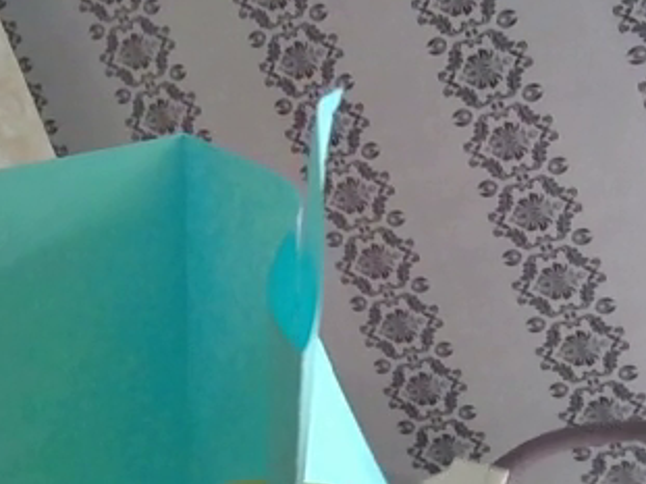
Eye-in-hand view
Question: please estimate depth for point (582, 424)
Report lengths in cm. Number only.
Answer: 68.9

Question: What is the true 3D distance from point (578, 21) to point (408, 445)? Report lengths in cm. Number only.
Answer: 37.8

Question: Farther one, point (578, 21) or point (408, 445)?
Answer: point (408, 445)

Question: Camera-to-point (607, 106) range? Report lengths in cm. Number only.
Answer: 61.9

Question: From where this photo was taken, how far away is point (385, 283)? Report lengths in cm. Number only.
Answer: 69.4

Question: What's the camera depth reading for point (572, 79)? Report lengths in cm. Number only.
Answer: 62.0

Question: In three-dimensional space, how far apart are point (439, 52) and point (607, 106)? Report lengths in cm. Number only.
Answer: 13.2

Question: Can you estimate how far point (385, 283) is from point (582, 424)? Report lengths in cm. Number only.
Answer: 19.9

